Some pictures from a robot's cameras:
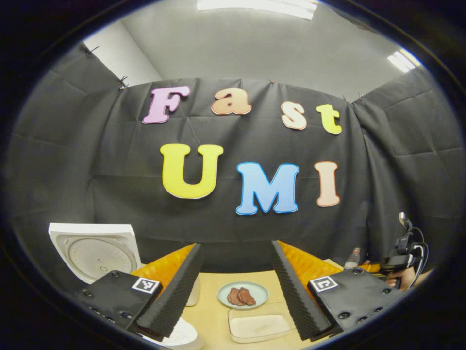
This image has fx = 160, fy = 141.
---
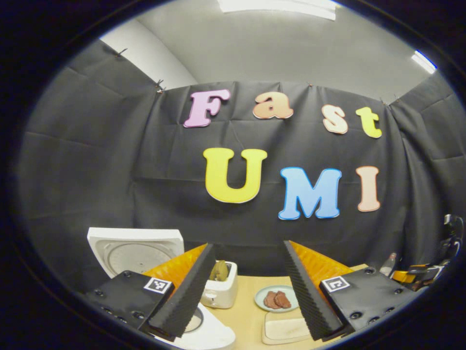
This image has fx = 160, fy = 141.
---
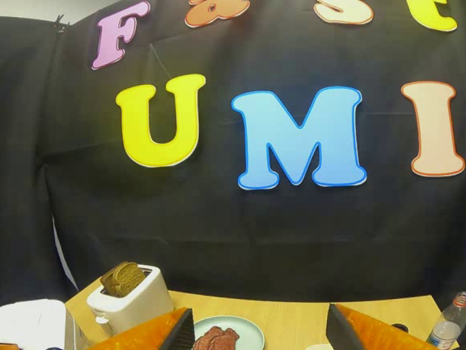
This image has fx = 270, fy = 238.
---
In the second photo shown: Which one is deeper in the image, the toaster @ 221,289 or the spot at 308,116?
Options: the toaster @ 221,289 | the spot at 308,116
the spot at 308,116
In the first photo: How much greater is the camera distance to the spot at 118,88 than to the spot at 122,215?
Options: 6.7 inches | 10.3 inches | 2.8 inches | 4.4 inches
4.4 inches
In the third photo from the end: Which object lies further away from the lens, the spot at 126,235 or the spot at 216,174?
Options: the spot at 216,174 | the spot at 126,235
the spot at 216,174
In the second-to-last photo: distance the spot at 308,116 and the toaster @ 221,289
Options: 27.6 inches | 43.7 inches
43.7 inches
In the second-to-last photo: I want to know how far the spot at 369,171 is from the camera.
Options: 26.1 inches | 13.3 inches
26.1 inches
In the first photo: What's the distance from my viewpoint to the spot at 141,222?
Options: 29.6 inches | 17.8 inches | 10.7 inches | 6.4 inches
29.6 inches
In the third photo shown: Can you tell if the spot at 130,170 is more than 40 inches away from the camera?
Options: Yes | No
No
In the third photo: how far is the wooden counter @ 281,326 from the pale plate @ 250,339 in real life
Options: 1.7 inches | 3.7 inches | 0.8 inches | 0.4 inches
3.7 inches
